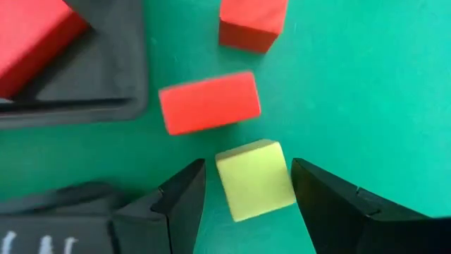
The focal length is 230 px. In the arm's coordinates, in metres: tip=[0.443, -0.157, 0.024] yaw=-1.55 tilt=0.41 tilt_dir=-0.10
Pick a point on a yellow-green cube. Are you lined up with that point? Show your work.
Yellow-green cube: pixel (254, 179)
Going straight down, the gripper lands at: (249, 167)
Offset right in the image ≈ 0.001 m
Offset up in the image ≈ -0.004 m
Image right, in the arm's axes = (cos(yaw), sin(yaw)) = (cos(-1.55), sin(-1.55)) = (0.021, -1.000)
Image up, in the arm's axes = (-sin(yaw), cos(yaw)) = (1.000, 0.021)
Move = offset right × image right + offset up × image up = 0.001 × (0.021, -1.000) + (-0.004) × (1.000, 0.021) = (-0.004, -0.001) m
Target = tip + move = (0.443, -0.157) + (-0.004, -0.001) = (0.439, -0.158) m
Length of the move = √((-0.004)² + (-0.001)²) = 0.004 m
Lined up (within 0.02 m)? 0.004 < 0.02, so yes
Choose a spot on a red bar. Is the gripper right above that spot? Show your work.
Red bar: pixel (210, 102)
Going straight down, the gripper lands at: (249, 167)
Offset right in the image ≈ -0.018 m
Offset up in the image ≈ 0.024 m
Image right, in the arm's axes = (cos(yaw), sin(yaw)) = (cos(-1.55), sin(-1.55)) = (0.021, -1.000)
Image up, in the arm's axes = (-sin(yaw), cos(yaw)) = (1.000, 0.021)
Move = offset right × image right + offset up × image up = -0.018 × (0.021, -1.000) + 0.024 × (1.000, 0.021) = (0.024, 0.019) m
Target = tip + move = (0.443, -0.157) + (0.024, 0.019) = (0.467, -0.138) m
Length of the move = √(0.024² + 0.019²) = 0.031 m
Lined up (within 0.02 m)? 0.031 ≥ 0.02, so no
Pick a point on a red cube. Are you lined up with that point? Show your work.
Red cube: pixel (251, 25)
Going straight down, the gripper lands at: (249, 167)
Offset right in the image ≈ -0.001 m
Offset up in the image ≈ 0.063 m
Image right, in the arm's axes = (cos(yaw), sin(yaw)) = (cos(-1.55), sin(-1.55)) = (0.021, -1.000)
Image up, in the arm's axes = (-sin(yaw), cos(yaw)) = (1.000, 0.021)
Move = offset right × image right + offset up × image up = -0.001 × (0.021, -1.000) + 0.063 × (1.000, 0.021) = (0.063, 0.002) m
Target = tip + move = (0.443, -0.157) + (0.063, 0.002) = (0.506, -0.155) m
Length of the move = √(0.063² + 0.002²) = 0.063 m
Lined up (within 0.02 m)? 0.063 ≥ 0.02, so no
